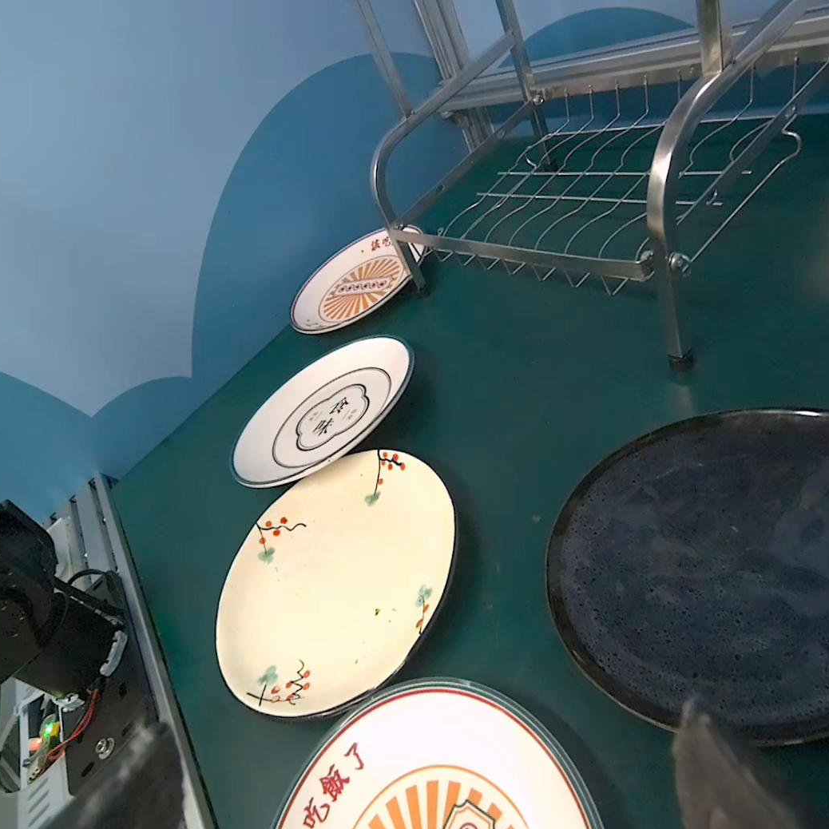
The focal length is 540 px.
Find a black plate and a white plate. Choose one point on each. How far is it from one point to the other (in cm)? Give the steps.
Black plate: pixel (770, 570), depth ≈ 26.5 cm
White plate: pixel (439, 803), depth ≈ 26.9 cm
Difference across the image ≈ 19.7 cm
Depth difference = 26.9 - 26.5 = 0.4 cm
Distance = √(difference across the image² + depth difference²) = √(19.7² + 0.4²) = 19.7 cm
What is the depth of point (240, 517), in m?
0.52
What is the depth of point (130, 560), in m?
0.56
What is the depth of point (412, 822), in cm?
27.0
